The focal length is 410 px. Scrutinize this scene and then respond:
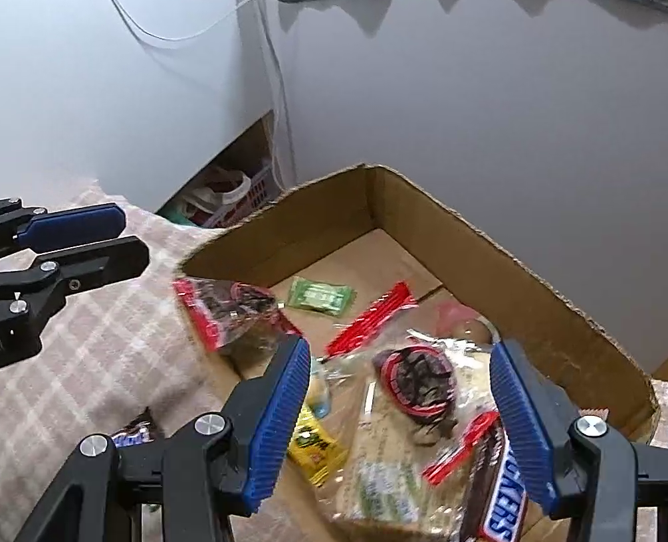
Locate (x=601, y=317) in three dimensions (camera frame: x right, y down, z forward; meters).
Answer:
(0.552, 0.107, 0.721)

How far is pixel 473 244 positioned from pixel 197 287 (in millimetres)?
172

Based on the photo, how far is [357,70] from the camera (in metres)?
0.63

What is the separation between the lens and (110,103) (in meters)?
0.47

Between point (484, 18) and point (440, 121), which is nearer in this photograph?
point (484, 18)

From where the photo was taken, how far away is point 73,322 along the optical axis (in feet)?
1.06

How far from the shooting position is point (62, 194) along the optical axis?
1.497 ft

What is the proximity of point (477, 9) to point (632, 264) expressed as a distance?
515mm

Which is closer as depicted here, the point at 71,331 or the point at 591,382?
the point at 591,382

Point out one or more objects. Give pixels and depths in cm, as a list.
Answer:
- pale-green sweet [321, 295]: 29.2 cm
- shallow brown cardboard box [560, 317]: 20.0 cm

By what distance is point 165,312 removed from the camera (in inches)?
12.41

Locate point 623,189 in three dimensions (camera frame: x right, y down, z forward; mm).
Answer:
(447, -123, 513)

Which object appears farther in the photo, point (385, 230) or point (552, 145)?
point (552, 145)

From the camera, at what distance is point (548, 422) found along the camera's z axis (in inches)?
2.96

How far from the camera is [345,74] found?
0.64m

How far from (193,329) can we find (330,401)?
92 millimetres

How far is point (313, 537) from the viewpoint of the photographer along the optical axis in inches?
5.62

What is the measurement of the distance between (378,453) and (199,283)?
14.2cm
